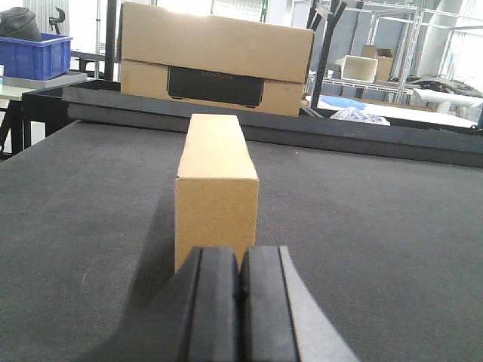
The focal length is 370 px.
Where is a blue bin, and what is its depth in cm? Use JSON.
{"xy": [34, 54], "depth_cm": 149.4}
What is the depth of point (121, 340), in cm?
7.3
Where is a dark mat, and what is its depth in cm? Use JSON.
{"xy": [377, 226], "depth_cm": 58.2}
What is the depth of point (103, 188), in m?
0.58
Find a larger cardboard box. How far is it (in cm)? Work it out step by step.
Location: (219, 60)
Edge pixels: (120, 46), (307, 75)
Span in pixels = √((307 - 120)² + (75 - 46)²) = 189 px
True span ≈ 47.5 cm
Depth = focal length × true span / span in pixels = 370 × 47.5 / 189 = 93.0 cm
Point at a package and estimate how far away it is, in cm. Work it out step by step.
Location: (216, 192)
Edge pixels: (175, 192), (258, 192)
Span in pixels = 258 - 175 = 83 px
True span ≈ 5.9 cm
Depth = focal length × true span / span in pixels = 370 × 5.9 / 83 = 26.3 cm
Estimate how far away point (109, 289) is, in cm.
35.7
